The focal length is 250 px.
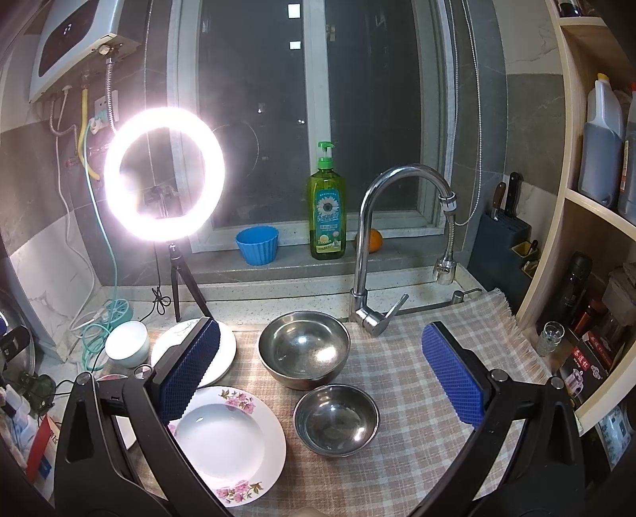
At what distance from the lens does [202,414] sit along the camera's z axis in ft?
0.939

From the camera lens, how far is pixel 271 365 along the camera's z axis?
1.119 ft

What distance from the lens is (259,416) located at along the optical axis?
0.286 meters

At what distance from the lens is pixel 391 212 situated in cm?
74.5

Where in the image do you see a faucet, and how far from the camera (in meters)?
[362, 258], 0.428 meters

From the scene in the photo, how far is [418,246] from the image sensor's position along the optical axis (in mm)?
665

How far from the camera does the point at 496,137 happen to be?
1.540ft

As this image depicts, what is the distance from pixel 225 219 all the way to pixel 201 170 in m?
0.157

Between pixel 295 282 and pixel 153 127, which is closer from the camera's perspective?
pixel 153 127

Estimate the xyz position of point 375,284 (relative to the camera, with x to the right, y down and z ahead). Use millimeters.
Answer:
(149, 89, 631)

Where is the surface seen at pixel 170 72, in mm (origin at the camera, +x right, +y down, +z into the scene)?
(-389, -464, 421)

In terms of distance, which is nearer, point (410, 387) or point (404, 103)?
point (410, 387)

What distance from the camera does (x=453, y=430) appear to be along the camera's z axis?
25.7 centimetres

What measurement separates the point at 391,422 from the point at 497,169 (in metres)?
0.646

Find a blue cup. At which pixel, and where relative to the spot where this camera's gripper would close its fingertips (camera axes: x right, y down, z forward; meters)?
(257, 245), offset (-0.146, -0.050, 0.435)

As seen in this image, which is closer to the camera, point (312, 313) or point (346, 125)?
point (312, 313)

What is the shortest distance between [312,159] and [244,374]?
1.707 ft

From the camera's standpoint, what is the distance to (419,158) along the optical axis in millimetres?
665

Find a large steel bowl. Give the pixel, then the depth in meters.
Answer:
(304, 348), 0.394 meters

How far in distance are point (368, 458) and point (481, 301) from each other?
43.7 centimetres

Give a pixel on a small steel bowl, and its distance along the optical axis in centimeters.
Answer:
[336, 420], 28.6 centimeters
